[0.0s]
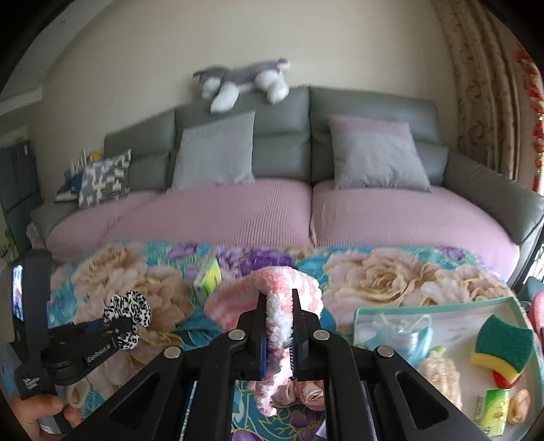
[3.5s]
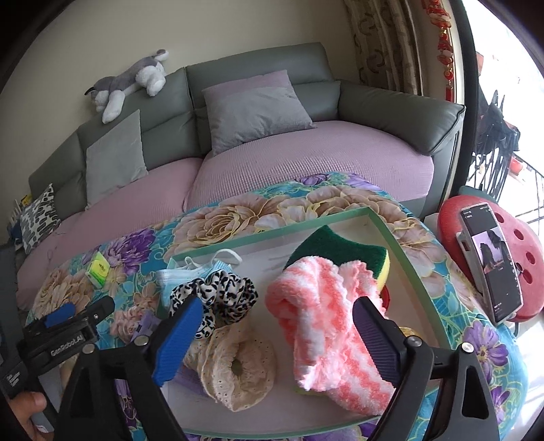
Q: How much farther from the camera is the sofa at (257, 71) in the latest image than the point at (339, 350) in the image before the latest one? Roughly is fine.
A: 729 millimetres
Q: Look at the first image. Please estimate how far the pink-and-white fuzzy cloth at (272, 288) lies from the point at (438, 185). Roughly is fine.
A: Approx. 1122 millimetres
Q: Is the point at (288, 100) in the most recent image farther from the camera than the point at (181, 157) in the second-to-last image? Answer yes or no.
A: No
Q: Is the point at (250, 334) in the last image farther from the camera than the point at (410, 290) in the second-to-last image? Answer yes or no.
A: No
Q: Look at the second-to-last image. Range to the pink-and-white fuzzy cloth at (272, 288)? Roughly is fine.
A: Approx. 108 millimetres
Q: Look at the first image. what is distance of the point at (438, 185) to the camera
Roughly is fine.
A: Approx. 802 millimetres
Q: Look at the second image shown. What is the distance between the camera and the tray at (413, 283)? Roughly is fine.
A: Approx. 182 millimetres
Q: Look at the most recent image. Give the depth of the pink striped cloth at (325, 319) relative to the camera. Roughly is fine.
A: Approx. 130 millimetres
